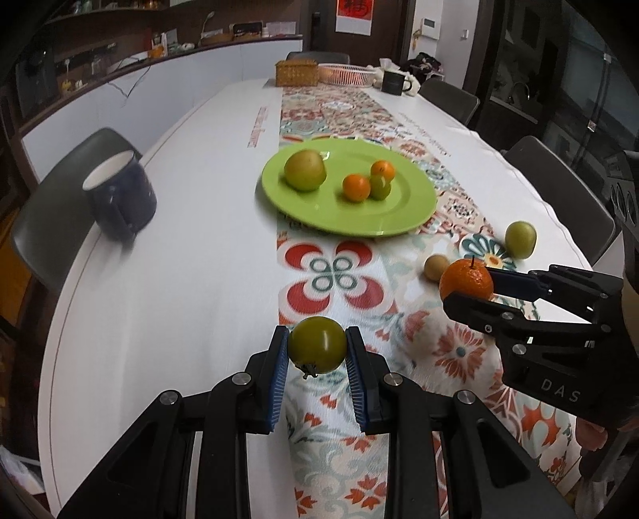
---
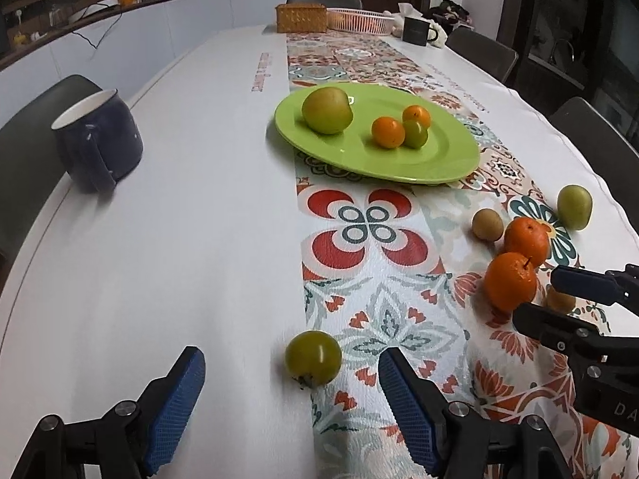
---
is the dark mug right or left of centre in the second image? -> Left.
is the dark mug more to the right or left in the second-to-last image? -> Left.
